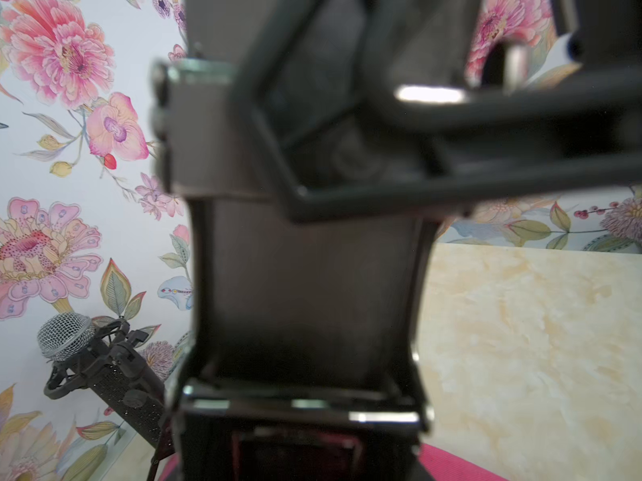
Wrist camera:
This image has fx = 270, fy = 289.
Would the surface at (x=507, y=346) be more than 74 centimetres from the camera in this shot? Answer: No
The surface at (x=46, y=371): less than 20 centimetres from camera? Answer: No
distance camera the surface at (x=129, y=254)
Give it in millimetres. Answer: 419 millimetres
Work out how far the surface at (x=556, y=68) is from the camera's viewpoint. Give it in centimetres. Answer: 43.1 centimetres
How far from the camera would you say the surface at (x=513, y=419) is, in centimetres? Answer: 33.6 centimetres
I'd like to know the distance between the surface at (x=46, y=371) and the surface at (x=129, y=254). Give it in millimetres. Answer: 174 millimetres
